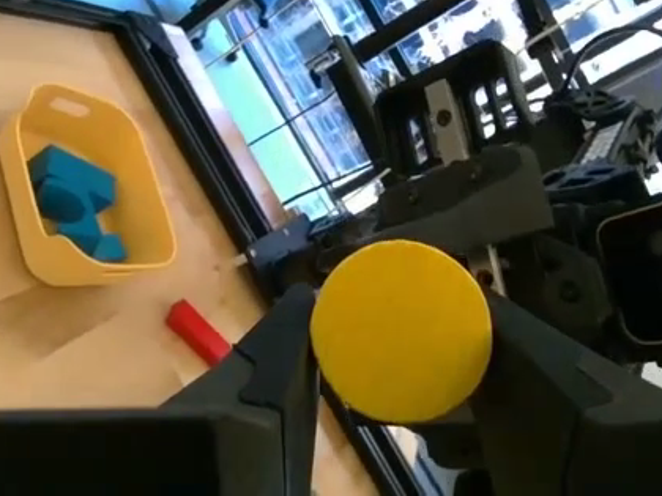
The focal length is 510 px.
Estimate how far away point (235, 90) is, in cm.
285.9
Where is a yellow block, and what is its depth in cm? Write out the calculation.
Position in the image: (401, 317)
Endpoints: (401, 241), (401, 422)
Span in the image = 422 - 241 = 181 px
Real span: about 2.8 cm
Depth = focal length * real span / span in the image = 510 * 2.8 / 181 = 7.9 cm
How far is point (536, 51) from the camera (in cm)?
104.2
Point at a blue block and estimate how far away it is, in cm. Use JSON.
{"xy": [54, 162], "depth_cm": 38.3}
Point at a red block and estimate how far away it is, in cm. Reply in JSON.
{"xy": [186, 322], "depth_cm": 46.3}
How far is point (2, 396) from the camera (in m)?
0.311
